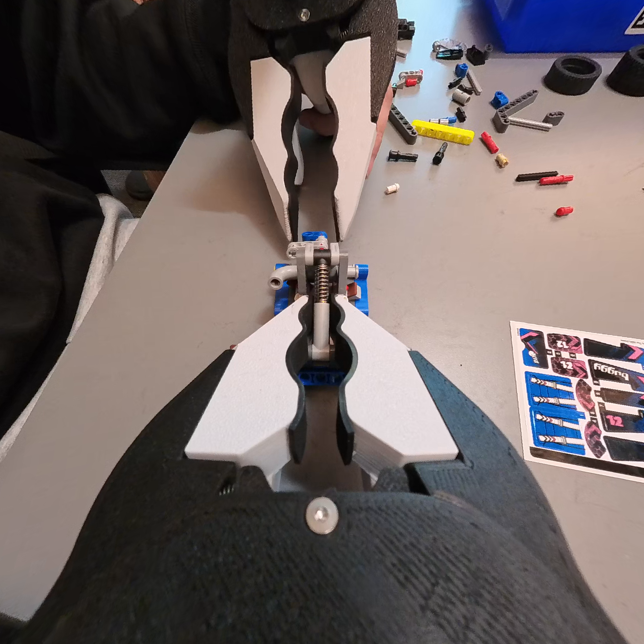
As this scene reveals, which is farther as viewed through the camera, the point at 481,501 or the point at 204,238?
the point at 204,238

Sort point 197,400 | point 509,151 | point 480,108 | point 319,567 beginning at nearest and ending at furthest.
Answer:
point 319,567 → point 197,400 → point 509,151 → point 480,108

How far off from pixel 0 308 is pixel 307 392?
0.217m

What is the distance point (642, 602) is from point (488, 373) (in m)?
0.106

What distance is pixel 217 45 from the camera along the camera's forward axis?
0.726ft

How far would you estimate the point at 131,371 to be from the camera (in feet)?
0.548

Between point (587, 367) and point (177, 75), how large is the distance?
1.226ft

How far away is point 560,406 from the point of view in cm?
15.2

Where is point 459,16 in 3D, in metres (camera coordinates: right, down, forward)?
(0.173, -0.384, 0.351)

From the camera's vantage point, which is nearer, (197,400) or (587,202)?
(197,400)

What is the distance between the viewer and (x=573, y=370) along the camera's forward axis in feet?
0.525

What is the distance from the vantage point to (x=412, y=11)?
0.360 metres

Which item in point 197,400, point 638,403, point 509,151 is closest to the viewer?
point 197,400

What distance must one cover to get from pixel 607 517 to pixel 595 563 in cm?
2.1

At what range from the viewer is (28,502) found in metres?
0.139

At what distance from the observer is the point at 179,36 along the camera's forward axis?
0.711 ft

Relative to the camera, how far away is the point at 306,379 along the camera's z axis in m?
0.149

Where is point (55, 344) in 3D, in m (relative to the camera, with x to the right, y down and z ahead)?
(-0.206, 0.018, 0.214)

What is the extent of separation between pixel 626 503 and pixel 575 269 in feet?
0.449

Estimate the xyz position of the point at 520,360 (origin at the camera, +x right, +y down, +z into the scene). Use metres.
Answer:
(0.117, 0.023, 0.164)

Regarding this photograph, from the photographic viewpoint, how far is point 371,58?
148 millimetres

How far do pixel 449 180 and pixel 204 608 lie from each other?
10.79 inches
